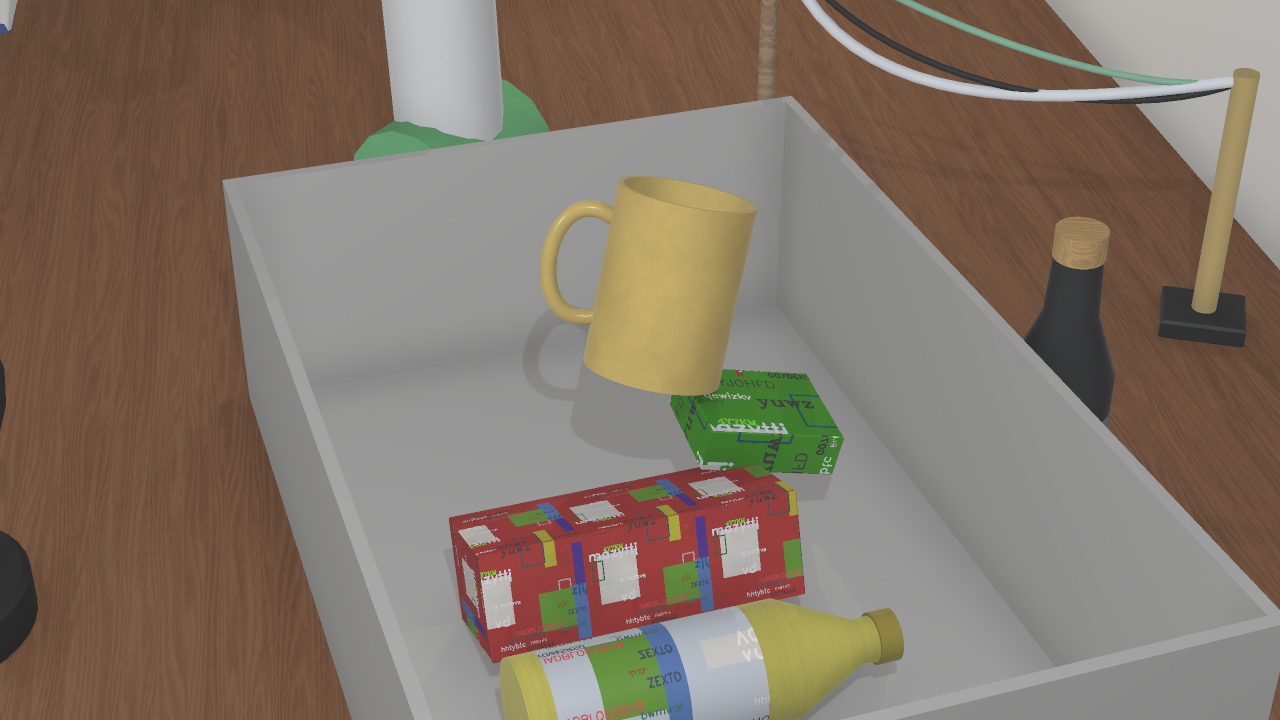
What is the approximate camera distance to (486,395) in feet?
4.498

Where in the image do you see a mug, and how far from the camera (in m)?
(659, 283), 1.142 m

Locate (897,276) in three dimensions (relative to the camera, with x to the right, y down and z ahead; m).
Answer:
(0.164, -0.053, 1.253)

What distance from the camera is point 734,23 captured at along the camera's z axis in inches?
75.80

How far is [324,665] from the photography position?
1.140m

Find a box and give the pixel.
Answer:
(760, 424)

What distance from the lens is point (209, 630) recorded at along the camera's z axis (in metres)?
1.166

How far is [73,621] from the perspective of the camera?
1.173 m

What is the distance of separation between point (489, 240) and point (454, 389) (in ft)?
0.352

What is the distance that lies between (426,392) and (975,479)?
1.305 ft

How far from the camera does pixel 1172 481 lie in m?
1.294

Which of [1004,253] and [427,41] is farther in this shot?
[1004,253]

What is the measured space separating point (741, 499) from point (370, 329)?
0.356m

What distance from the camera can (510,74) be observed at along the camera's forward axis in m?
1.824

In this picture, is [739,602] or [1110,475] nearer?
[1110,475]

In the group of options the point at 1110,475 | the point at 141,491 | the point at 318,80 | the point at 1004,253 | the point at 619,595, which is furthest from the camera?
the point at 318,80

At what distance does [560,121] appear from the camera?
5.714 feet

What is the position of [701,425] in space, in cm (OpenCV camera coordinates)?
(3.7, 3.9, 118.4)

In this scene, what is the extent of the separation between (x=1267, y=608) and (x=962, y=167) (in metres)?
0.797
